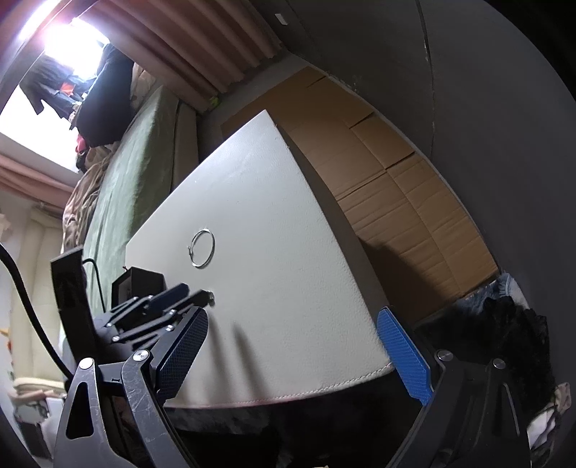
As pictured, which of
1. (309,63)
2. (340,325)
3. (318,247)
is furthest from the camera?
(309,63)

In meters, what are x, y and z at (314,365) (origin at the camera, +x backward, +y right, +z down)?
(-0.164, 0.020, 0.097)

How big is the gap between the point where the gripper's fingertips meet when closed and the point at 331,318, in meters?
0.06

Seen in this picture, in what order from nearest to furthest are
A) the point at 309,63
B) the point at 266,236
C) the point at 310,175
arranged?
the point at 266,236 → the point at 310,175 → the point at 309,63

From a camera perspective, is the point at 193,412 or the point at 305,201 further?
the point at 193,412

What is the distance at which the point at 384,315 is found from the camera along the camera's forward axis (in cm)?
10.5

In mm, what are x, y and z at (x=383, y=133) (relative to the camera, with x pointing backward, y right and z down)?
(-669, 331, -407)

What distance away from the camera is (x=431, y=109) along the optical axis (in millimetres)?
385

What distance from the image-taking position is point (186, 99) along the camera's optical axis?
115.9 centimetres

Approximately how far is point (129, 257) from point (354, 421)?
28.33 inches

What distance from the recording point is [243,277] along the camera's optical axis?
0.23 metres

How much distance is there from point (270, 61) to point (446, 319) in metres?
1.79

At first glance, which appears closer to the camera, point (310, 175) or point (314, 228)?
point (314, 228)

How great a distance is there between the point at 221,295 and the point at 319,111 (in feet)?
3.00

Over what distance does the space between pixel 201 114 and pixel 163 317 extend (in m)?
1.64

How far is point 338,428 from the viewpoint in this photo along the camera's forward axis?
481 millimetres

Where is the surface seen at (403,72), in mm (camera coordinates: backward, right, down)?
(-378, 286, -444)

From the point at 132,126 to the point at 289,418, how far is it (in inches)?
68.14

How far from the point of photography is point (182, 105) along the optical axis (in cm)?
113.4

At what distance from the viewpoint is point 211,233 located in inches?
10.72

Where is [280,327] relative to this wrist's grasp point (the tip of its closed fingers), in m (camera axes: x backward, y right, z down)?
(-0.061, -0.010, 0.035)

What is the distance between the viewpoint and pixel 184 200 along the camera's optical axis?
332 mm

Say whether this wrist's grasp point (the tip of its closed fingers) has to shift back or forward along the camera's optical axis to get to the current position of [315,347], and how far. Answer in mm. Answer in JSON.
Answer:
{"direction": "forward", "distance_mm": 40}

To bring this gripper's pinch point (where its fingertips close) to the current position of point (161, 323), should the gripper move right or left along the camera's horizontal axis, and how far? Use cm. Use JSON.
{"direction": "left", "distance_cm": 10.9}

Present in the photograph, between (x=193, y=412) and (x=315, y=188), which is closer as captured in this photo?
(x=315, y=188)

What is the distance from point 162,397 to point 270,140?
283 mm

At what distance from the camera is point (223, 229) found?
0.26 metres
